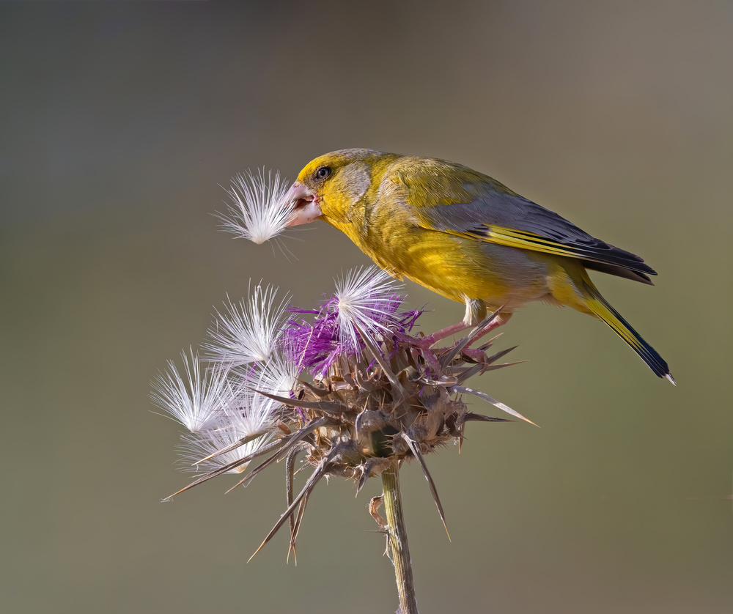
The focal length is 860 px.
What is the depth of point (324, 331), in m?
0.281
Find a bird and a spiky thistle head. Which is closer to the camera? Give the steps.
Bird: pixel (465, 237), depth ≈ 30.9 cm
Spiky thistle head: pixel (347, 393), depth ≈ 26.9 cm
Comparison: 26.9 < 30.9
Answer: spiky thistle head
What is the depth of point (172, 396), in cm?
29.3
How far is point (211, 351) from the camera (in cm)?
28.6
